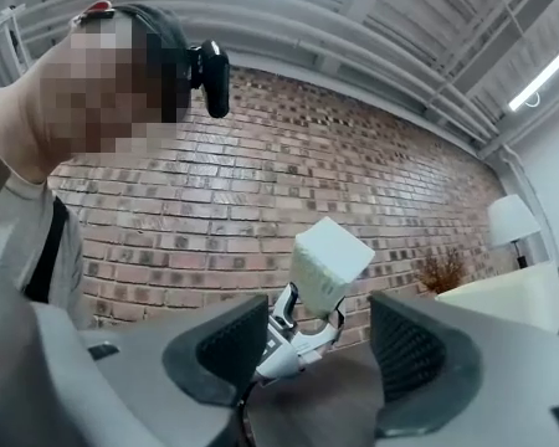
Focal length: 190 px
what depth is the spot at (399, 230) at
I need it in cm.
85.5 cm

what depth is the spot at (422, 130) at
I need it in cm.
139.8 cm

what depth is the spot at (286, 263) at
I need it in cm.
67.7 cm

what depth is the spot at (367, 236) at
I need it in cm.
79.6 cm

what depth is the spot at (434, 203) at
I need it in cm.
102.3 cm

